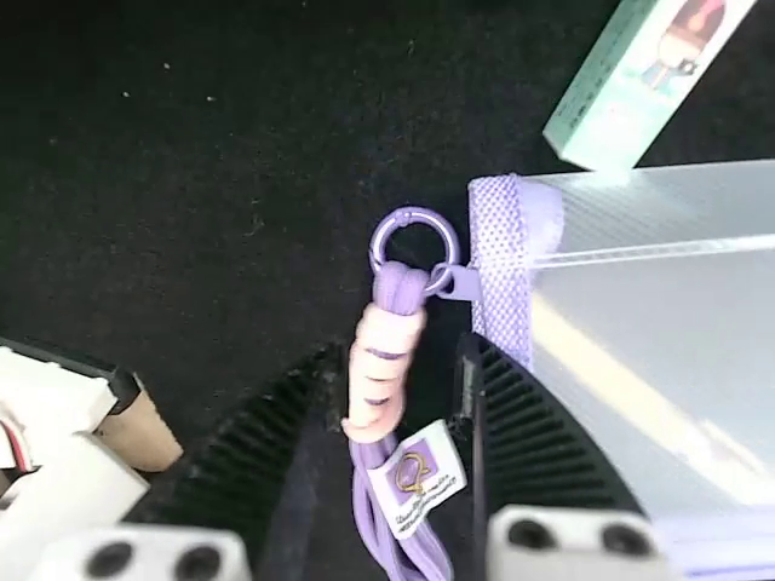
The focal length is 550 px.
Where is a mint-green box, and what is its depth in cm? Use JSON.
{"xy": [630, 79], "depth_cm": 11.5}
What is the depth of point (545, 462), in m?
0.09
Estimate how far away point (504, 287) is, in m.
0.13
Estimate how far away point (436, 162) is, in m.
0.14
